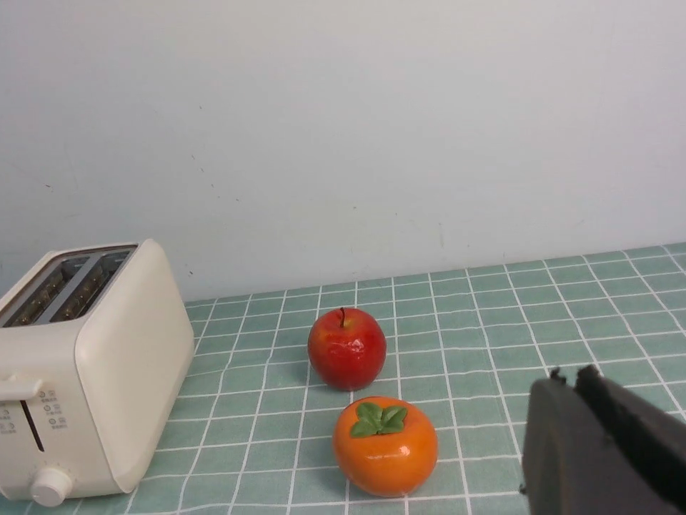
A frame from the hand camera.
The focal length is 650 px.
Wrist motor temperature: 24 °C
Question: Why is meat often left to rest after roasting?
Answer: Resting lets the juices settle back through the meat, so less runs out when it is carved.

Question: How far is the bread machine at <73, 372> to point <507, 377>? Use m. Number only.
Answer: 0.414

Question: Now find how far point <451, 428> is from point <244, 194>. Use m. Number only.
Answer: 0.390

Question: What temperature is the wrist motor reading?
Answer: 24 °C

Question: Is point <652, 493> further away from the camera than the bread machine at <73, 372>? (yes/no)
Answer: No.

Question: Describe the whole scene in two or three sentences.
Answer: A cream toaster stands at the left on a green surface marked with a grid of white lines, with a red apple and an orange persimmon-like fruit with green leaves near the middle. A plain pale wall is behind them. A dark, blurry shape, probably part of the gripper, shows at the lower right.

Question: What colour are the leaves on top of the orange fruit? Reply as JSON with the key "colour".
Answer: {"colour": "green"}

